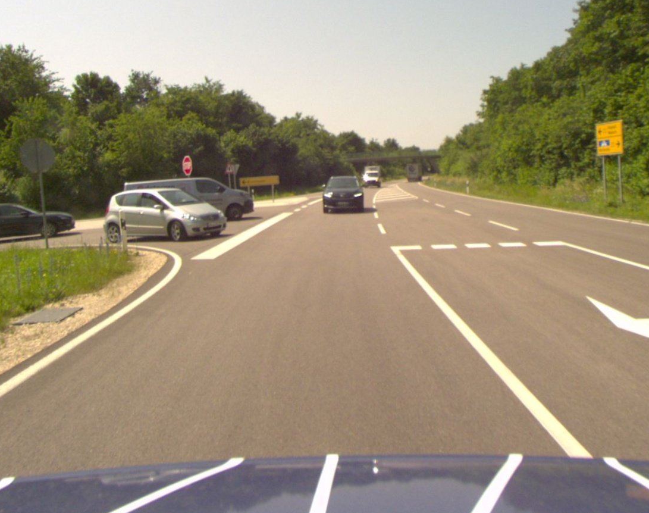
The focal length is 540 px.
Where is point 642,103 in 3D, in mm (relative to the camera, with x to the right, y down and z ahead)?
(14517, -6993, 23822)

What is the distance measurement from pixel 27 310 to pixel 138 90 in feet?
217

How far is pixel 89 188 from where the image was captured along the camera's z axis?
40528 mm

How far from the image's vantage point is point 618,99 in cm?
2541

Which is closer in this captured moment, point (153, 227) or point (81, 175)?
point (153, 227)

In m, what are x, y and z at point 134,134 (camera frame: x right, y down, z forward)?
(-15.20, -9.80, 42.49)

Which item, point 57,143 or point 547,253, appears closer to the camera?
point 547,253

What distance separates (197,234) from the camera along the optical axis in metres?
15.4

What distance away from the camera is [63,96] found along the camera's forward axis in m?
53.9

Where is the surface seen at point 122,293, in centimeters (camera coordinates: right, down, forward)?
(-326, 55, 897)

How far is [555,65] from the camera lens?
59325mm

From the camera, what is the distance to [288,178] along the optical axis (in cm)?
6551

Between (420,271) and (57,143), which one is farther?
(57,143)

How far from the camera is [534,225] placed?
16.5m

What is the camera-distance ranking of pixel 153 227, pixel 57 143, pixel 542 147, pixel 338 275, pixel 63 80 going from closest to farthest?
pixel 338 275 → pixel 153 227 → pixel 542 147 → pixel 57 143 → pixel 63 80

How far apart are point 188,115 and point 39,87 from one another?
15105 mm

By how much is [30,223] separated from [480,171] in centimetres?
5256

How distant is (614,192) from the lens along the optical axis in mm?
22225

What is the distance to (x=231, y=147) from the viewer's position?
168ft

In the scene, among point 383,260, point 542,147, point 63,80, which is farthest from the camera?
point 63,80

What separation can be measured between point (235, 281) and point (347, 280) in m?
1.88

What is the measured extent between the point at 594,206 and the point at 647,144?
3.08m

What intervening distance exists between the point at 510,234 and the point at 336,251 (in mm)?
5133
